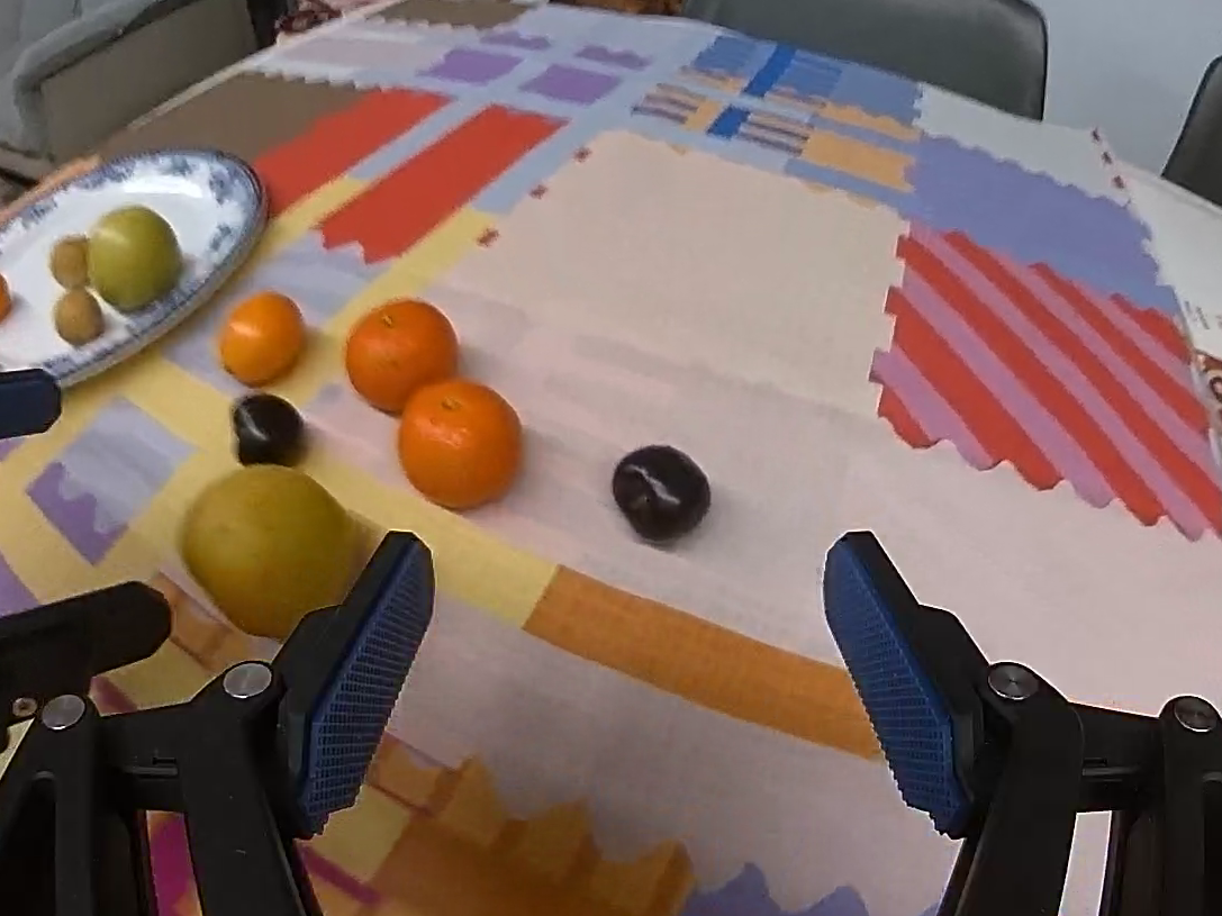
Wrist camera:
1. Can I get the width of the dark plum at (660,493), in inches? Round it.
1
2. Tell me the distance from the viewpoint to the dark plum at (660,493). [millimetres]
198
